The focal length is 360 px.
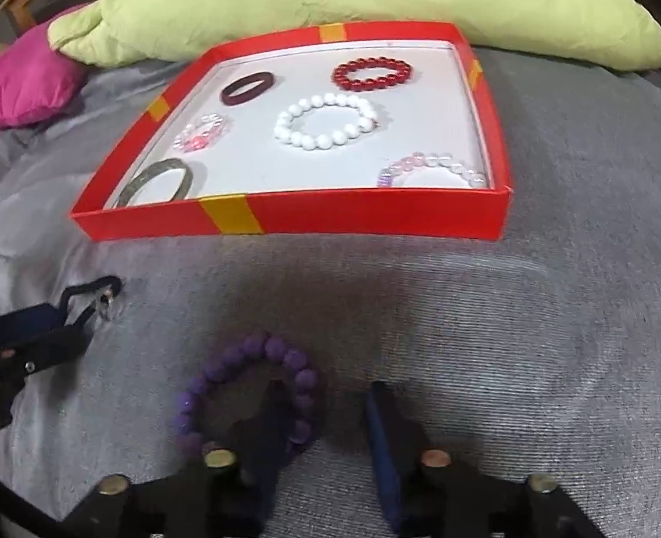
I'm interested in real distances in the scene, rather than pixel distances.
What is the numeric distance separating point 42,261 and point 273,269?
224mm

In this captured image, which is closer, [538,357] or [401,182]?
[538,357]

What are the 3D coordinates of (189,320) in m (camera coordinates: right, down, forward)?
(-0.067, 0.024, 0.160)

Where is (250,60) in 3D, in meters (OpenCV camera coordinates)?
(-0.086, -0.235, 0.343)

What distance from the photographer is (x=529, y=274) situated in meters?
0.143

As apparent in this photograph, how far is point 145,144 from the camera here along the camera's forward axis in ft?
0.878

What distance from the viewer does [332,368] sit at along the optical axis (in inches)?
5.30

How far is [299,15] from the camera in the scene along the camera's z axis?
319 millimetres

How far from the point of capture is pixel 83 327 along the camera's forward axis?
0.566ft

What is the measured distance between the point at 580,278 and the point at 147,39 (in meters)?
0.526

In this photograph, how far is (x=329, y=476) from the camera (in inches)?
4.38

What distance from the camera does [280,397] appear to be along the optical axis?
10.8 cm

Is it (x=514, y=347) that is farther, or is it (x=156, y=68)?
(x=156, y=68)

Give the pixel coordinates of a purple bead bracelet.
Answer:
[252, 388]

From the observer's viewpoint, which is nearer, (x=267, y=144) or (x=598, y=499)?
(x=598, y=499)

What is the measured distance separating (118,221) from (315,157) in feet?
0.422

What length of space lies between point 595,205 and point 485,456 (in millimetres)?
153

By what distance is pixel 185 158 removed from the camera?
0.800 ft
